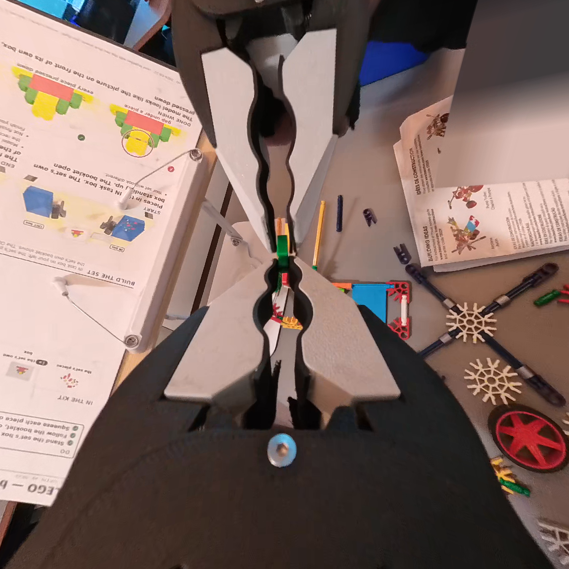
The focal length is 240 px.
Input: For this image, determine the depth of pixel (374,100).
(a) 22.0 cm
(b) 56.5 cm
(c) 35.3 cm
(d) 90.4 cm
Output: (c) 35.3 cm
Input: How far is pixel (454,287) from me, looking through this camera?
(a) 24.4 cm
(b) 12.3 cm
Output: (a) 24.4 cm
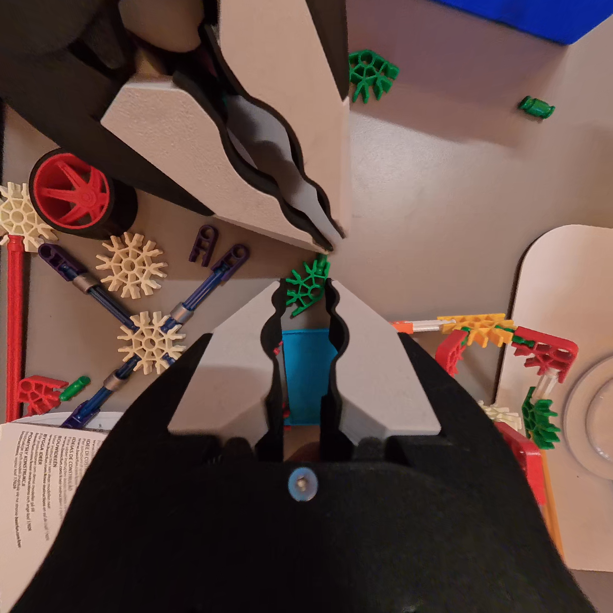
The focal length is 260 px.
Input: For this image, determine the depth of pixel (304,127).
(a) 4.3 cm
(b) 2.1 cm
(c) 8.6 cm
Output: (c) 8.6 cm
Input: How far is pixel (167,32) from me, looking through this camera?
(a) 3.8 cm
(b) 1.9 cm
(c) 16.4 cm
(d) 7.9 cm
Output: (d) 7.9 cm
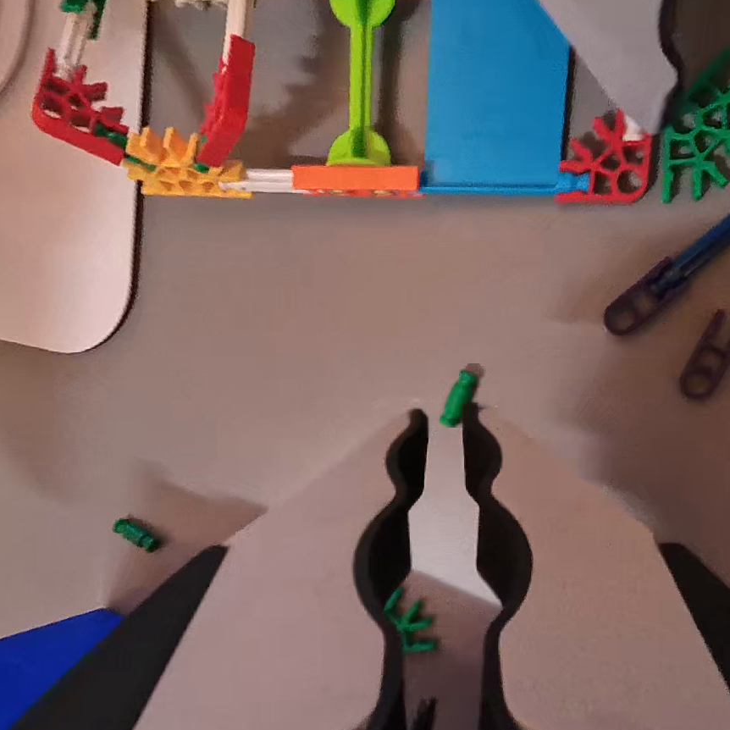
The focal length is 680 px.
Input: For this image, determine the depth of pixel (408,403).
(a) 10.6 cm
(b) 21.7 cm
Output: (b) 21.7 cm
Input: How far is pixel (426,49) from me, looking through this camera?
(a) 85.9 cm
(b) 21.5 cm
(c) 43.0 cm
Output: (b) 21.5 cm
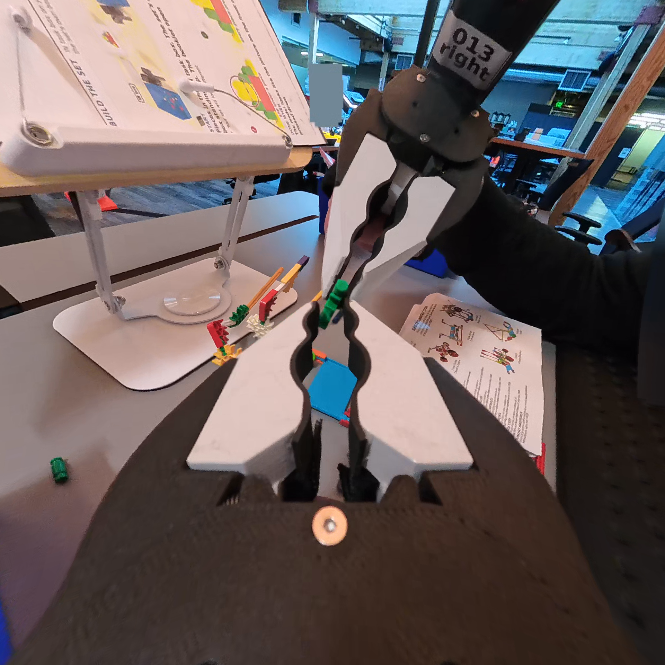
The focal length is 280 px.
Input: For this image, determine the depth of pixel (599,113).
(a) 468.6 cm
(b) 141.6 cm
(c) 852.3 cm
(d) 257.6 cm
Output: (a) 468.6 cm
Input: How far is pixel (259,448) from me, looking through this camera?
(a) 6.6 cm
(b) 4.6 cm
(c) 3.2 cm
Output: (a) 6.6 cm
